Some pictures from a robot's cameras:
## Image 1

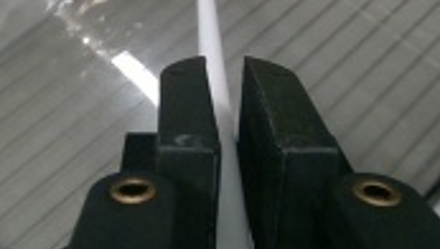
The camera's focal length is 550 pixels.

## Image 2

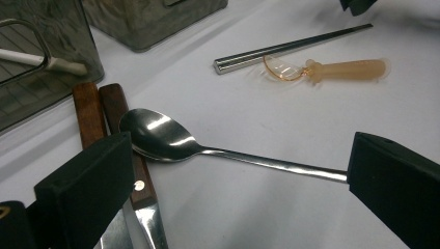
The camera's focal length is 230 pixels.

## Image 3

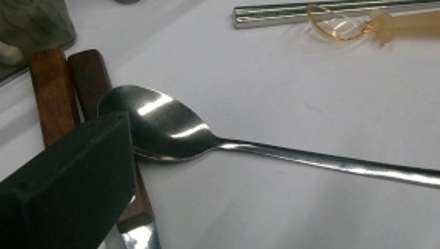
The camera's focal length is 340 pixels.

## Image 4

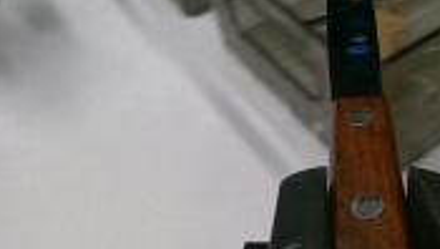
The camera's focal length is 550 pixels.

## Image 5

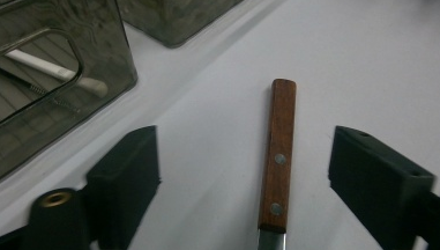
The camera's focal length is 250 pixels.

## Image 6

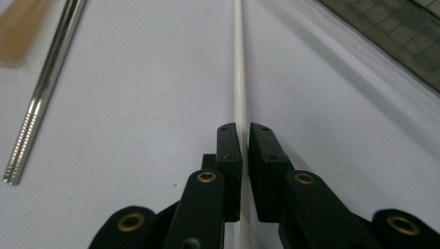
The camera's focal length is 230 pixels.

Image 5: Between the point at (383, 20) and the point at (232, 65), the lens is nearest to the point at (232, 65).
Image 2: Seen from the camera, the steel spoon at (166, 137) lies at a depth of 14.1 cm.
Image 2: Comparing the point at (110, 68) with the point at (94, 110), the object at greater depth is the point at (110, 68).
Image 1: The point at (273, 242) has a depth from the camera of 7.8 cm.
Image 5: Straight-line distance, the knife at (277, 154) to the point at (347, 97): 8.0 cm.
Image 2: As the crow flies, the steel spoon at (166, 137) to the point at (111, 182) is 7.0 cm.
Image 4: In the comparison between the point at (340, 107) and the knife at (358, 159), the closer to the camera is the knife at (358, 159).
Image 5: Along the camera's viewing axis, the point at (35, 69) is 17.4 cm out.
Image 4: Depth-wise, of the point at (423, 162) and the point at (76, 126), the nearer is the point at (423, 162).
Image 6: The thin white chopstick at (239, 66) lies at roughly 13.7 cm from the camera.
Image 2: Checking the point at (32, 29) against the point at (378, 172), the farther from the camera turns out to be the point at (32, 29).
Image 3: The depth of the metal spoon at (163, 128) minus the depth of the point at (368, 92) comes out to -3.1 cm.
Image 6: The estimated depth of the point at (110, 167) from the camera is 12.2 cm.
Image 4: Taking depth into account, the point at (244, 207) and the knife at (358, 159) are 16.8 cm apart.
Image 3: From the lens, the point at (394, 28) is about 20.2 cm away.
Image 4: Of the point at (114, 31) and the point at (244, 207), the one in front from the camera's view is the point at (244, 207).
